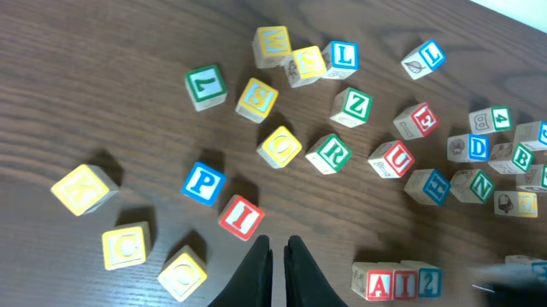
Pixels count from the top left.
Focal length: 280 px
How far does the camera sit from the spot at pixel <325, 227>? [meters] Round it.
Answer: 0.30
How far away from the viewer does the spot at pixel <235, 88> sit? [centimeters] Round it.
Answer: 29
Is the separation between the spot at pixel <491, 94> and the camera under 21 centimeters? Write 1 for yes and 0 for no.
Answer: 0
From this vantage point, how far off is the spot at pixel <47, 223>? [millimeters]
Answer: 234
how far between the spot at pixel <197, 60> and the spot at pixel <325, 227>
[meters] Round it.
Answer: 0.22
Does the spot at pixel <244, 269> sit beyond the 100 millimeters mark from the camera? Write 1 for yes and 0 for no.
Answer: 0
